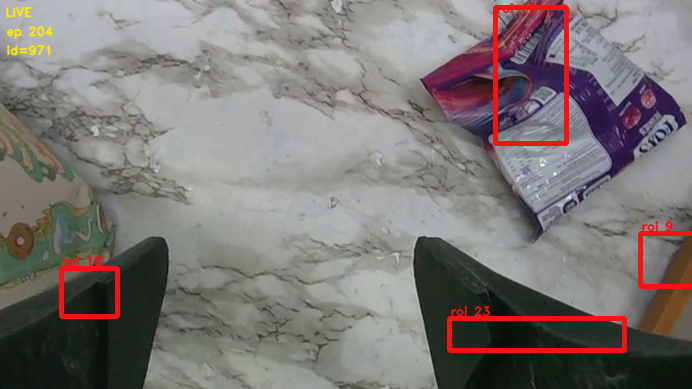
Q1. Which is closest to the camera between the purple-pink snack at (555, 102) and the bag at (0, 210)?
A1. It looks like the bag is nearer.

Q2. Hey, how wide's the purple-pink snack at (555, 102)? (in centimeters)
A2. Something like 10.9 cm.

